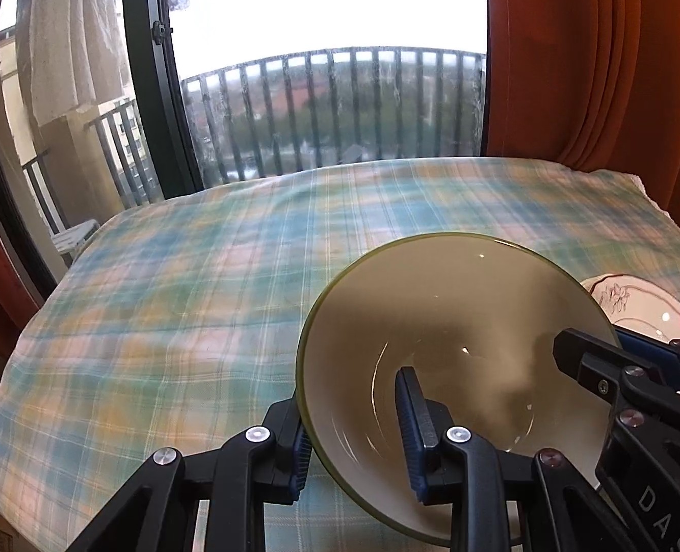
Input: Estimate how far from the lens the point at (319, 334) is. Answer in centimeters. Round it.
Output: The point at (319, 334) sits about 11 centimeters away.
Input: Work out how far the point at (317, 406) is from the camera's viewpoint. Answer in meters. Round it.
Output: That's 0.09 meters.
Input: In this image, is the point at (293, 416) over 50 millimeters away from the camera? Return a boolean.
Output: true
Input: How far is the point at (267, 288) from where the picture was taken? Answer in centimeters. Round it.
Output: Approximately 30 centimeters.
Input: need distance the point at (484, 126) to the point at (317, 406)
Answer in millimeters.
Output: Just about 663 millimeters.
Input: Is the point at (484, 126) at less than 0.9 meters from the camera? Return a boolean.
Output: true
